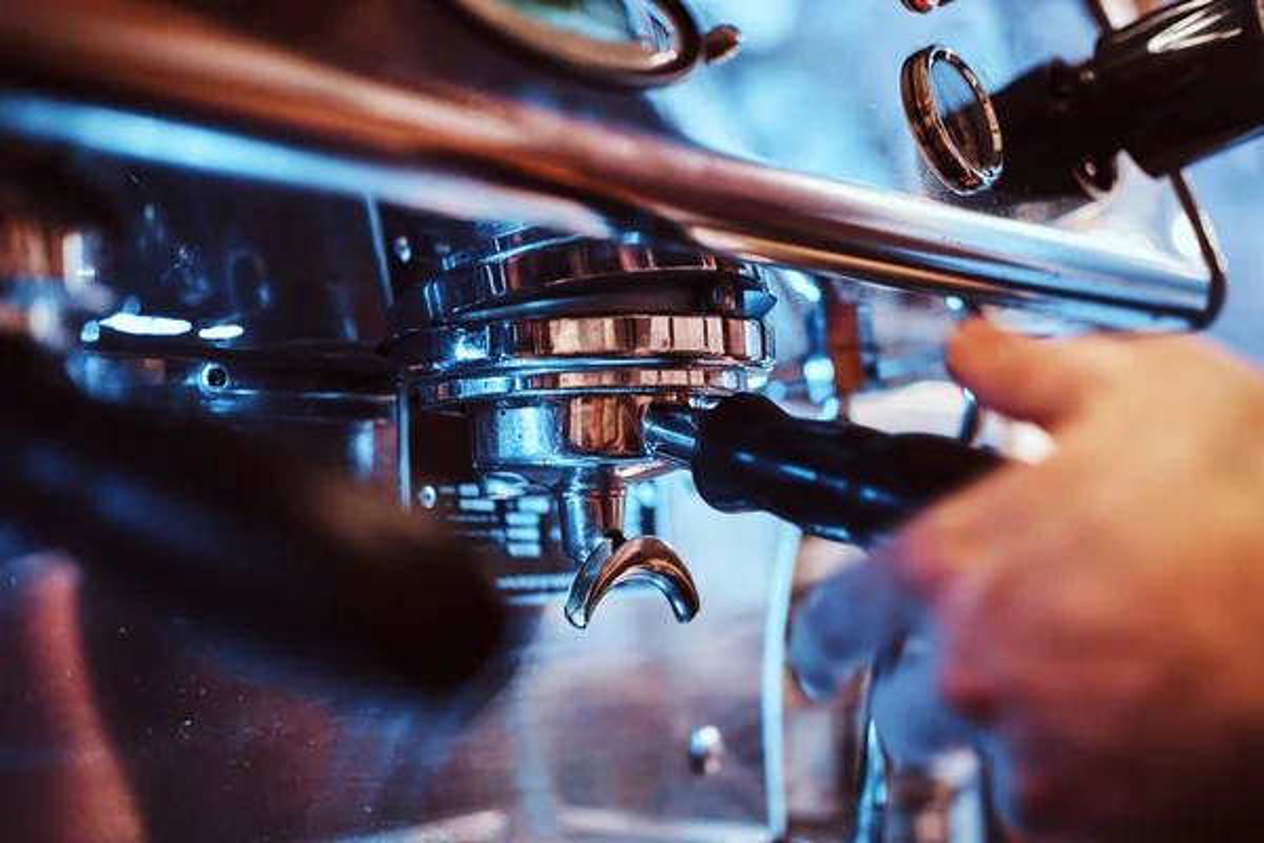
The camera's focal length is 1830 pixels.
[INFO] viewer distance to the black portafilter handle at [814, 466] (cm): 39
